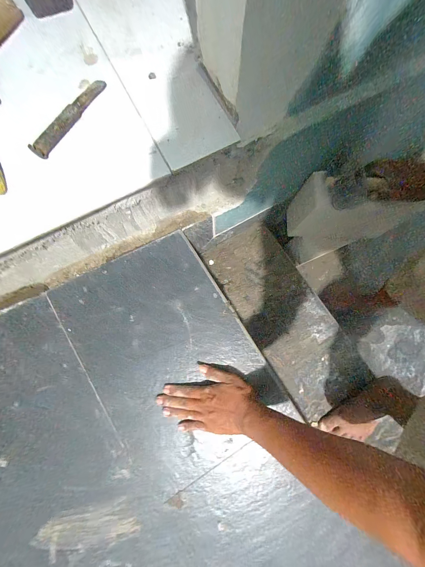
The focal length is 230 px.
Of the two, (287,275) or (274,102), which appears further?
(287,275)

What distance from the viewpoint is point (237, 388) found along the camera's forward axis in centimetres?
42.3

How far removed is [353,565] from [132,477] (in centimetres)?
44.1

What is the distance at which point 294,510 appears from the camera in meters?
0.437

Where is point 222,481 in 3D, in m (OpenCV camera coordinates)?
(0.019, 0.385, 0.443)

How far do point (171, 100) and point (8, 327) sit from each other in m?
0.555

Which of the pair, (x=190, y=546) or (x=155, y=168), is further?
(x=190, y=546)

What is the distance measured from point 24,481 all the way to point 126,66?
2.573 feet

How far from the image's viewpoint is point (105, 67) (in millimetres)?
371

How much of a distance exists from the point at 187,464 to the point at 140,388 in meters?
0.173

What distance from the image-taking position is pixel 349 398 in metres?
0.655

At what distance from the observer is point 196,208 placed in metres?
0.548

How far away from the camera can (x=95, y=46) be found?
37.8 cm

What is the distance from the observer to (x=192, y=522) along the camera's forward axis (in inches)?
17.01

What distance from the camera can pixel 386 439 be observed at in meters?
0.654

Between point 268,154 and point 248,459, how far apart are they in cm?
60.1

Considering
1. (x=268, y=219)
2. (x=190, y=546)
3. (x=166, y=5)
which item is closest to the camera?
(x=166, y=5)

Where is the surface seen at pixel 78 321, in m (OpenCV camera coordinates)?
(-0.290, 0.083, 0.493)

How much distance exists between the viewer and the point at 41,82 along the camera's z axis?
1.251 ft

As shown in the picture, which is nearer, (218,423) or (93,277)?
(218,423)

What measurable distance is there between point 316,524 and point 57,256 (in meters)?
0.719

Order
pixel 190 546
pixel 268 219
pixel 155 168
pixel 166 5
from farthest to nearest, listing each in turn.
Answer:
pixel 268 219 → pixel 190 546 → pixel 166 5 → pixel 155 168

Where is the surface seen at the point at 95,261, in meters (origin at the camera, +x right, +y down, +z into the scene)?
(-0.271, -0.052, 0.530)
